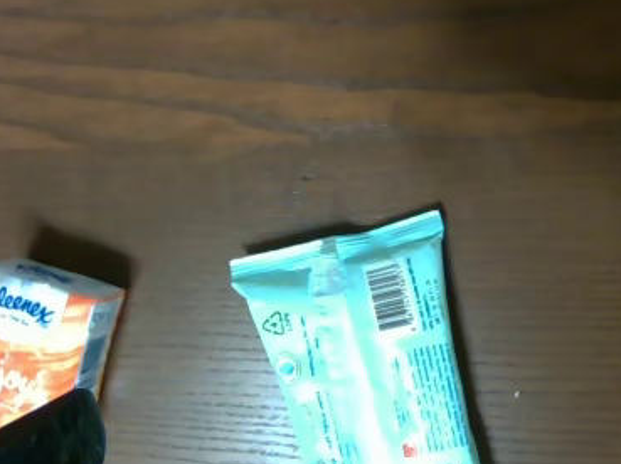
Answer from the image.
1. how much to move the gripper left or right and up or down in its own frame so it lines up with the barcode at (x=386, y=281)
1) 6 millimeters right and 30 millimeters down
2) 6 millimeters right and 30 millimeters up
1) 6 millimeters right and 30 millimeters down
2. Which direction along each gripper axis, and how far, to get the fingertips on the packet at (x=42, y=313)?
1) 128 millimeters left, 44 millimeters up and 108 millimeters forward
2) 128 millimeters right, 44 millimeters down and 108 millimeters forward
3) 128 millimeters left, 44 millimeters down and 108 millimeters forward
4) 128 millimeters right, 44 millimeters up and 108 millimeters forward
3) 128 millimeters left, 44 millimeters down and 108 millimeters forward
